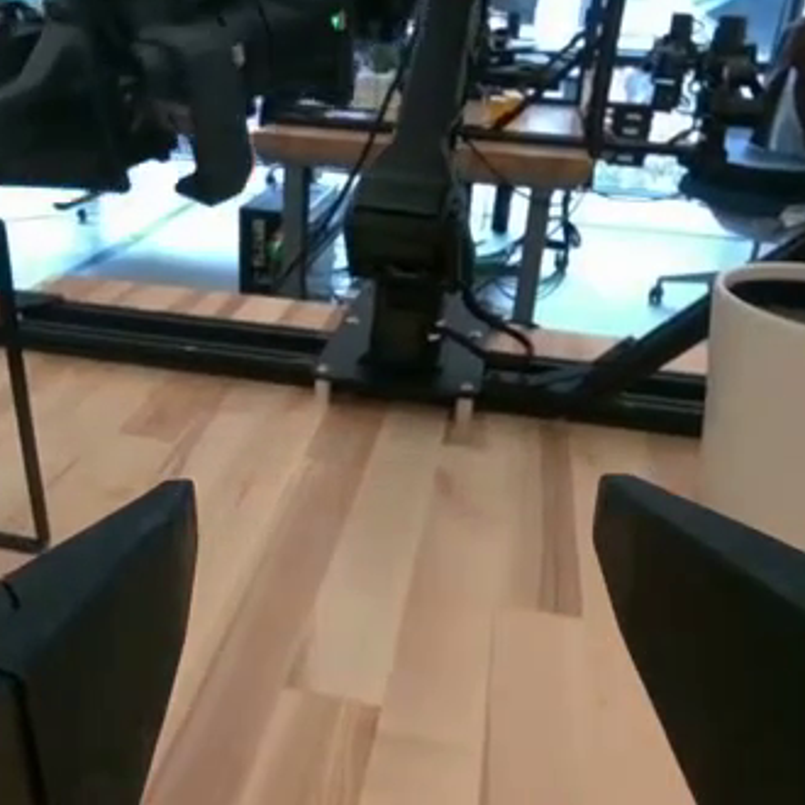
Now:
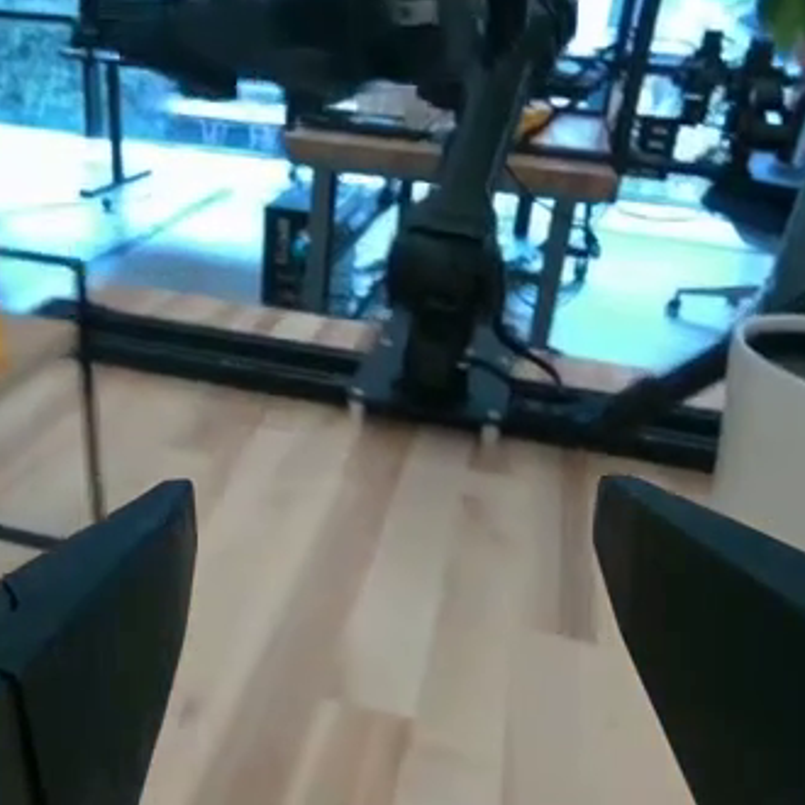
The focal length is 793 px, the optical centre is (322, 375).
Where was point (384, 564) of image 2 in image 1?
[351, 545]
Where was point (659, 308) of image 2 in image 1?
[642, 297]
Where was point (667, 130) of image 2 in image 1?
[641, 116]
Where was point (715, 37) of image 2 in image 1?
[685, 20]
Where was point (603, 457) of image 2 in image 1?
[585, 427]
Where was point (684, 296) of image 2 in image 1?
[665, 283]
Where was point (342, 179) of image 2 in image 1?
[317, 178]
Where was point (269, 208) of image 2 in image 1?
[243, 210]
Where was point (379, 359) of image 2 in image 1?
[346, 337]
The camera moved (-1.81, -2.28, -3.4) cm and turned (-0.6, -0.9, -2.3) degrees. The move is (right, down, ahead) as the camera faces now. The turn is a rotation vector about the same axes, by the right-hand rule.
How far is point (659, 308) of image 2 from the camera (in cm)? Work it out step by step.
In image 1: (642, 297)
Lens distortion: small
With the camera's turn undone = (642, 297) rotated by (0.6, 0.9, 2.3) degrees = (660, 301)
Shift in y = 301 − 308 = -7 px, too small to triangulate
Estimated depth ≈ 317.2 cm
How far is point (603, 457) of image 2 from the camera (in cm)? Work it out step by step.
In image 1: (585, 427)
Lens distortion: small
With the camera's turn undone = (585, 427) rotated by (0.6, 0.9, 2.3) degrees = (597, 430)
Shift in y = 430 − 457 = -27 px
Pixels from centre = 430 − 375 = 55 px
Depth = (focal length × move down − pixels from centre × move ahead) / shift = (793 × (-2.28) − 55 × (-3.4)) / (-27) = (-1808.04 − (-187)) / (-27) = -1621.04 / (-27) = 60.0 cm
